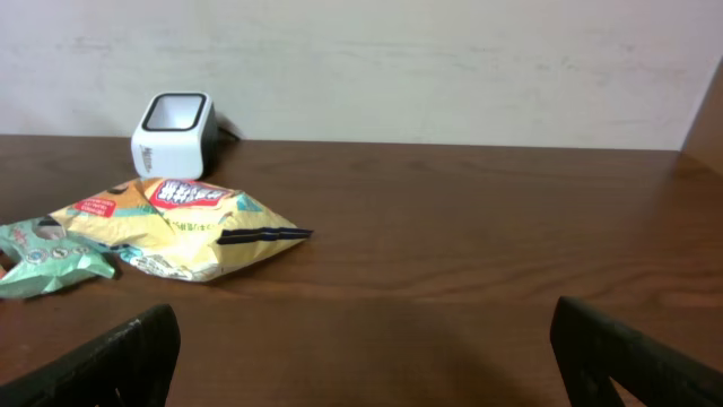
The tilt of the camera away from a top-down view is 58 deg.
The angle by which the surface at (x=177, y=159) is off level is 88 deg.
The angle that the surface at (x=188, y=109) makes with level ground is 21 deg.
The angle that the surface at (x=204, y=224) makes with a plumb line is 54 deg.
